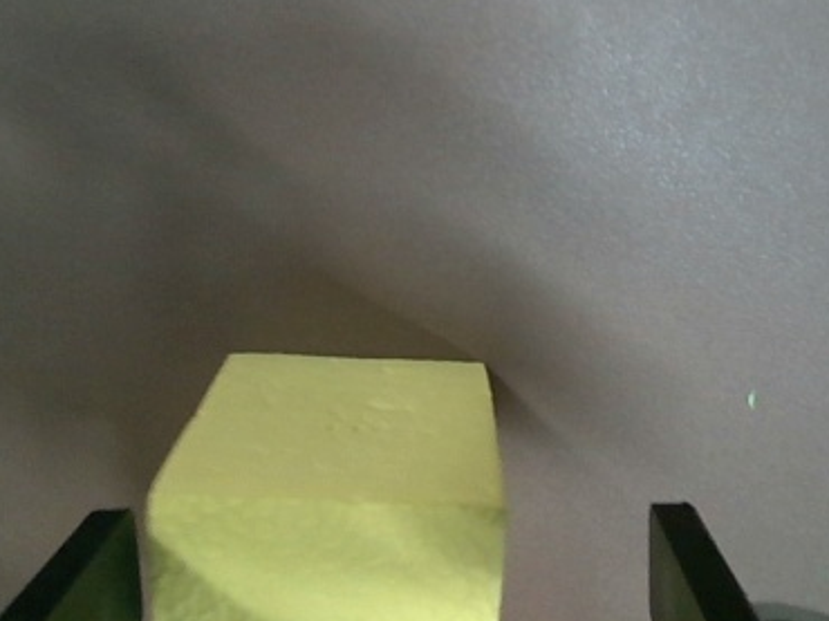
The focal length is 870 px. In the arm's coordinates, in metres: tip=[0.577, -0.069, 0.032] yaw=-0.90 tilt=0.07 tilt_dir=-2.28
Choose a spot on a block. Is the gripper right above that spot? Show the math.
Block: at (332, 545)
Where the gripper would land: (396, 516)
Gap right in the picture ≈ -0.008 m
Gap up in the picture ≈ 0.010 m (measured in the arm's xy plane; from this camera angle, the point appears below the landing spot)
Picture right, in the arm's axes = (cos(yaw), sin(yaw)) = (cos(-0.90), sin(-0.90)) = (0.622, -0.783)
Picture up, in the arm's axes = (-sin(yaw), cos(yaw)) = (0.783, 0.622)
Move = gap right × picture right + gap up × picture up = -0.008 × (0.622, -0.783) + 0.010 × (0.783, 0.622) = (0.003, 0.012) m
Goal = tip + move = (0.577, -0.069) + (0.003, 0.012) = (0.580, -0.057) m
Length of the move = √(0.003² + 0.012²) = 0.012 m
Lined up (within 0.02 m)? 0.012 < 0.02, so yes
